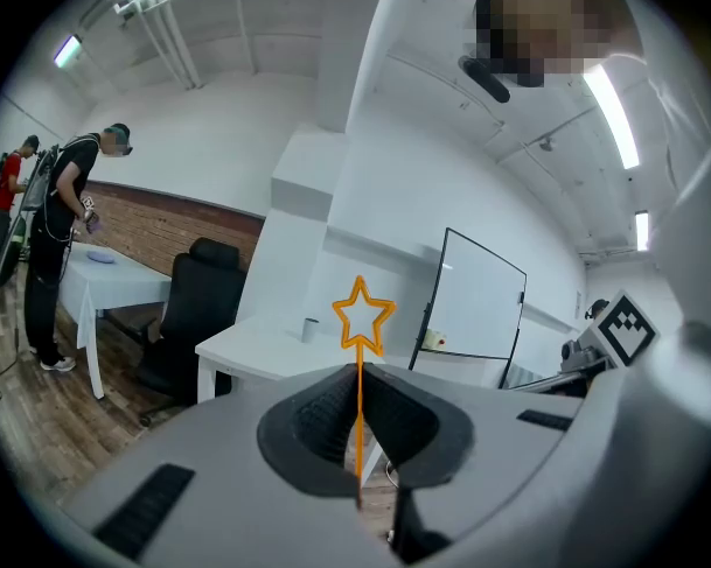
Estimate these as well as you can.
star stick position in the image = [361, 321]
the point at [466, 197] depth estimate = 1.42 metres
